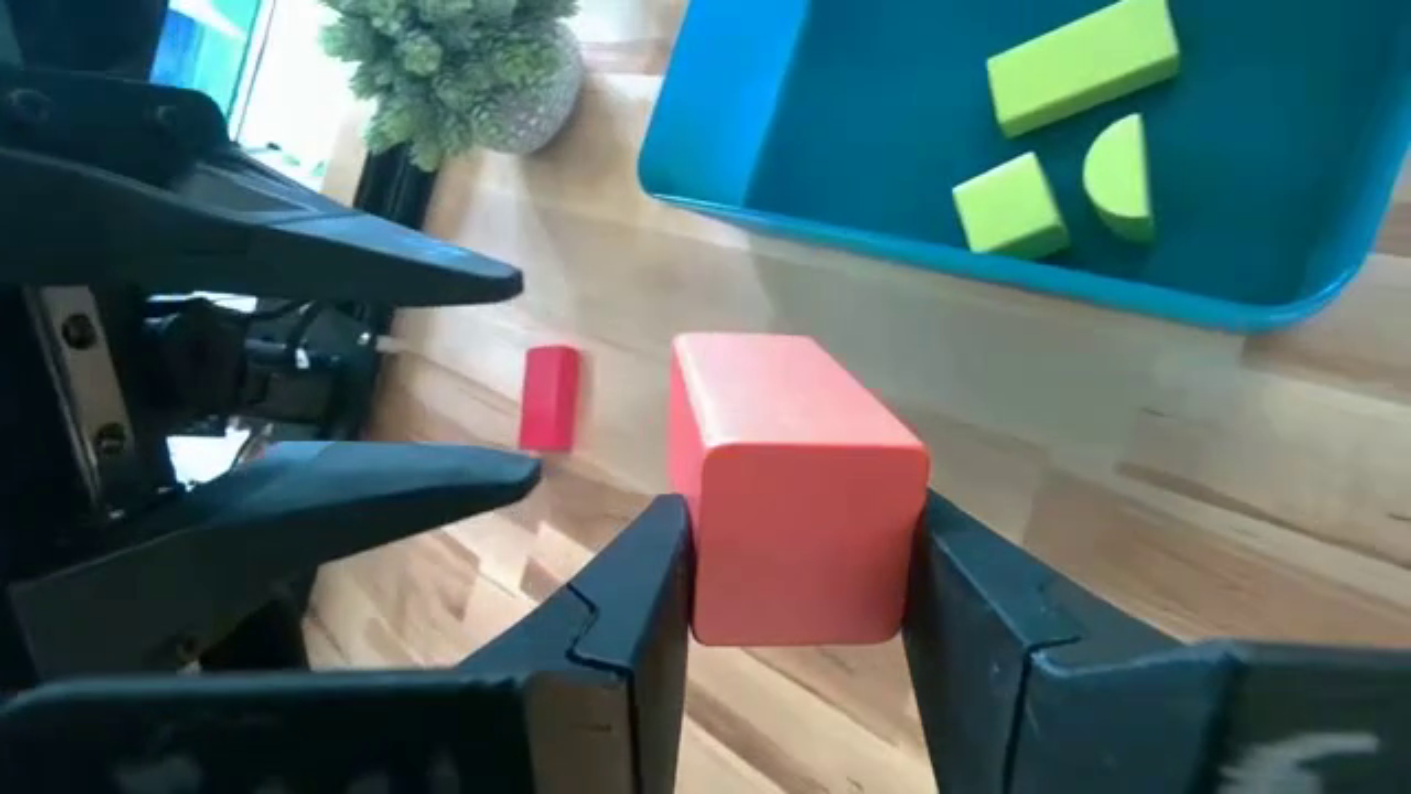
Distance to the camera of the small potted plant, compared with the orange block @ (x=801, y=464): farther.
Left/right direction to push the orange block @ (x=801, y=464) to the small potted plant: left.
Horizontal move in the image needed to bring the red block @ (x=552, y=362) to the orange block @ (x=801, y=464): right.
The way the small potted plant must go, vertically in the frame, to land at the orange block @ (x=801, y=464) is down.
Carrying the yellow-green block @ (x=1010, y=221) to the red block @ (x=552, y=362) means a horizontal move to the left in the frame.
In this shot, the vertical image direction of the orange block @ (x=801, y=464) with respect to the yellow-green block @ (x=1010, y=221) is down.
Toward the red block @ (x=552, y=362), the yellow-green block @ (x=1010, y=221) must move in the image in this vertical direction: down.
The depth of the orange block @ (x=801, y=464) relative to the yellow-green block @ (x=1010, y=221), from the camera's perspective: closer.
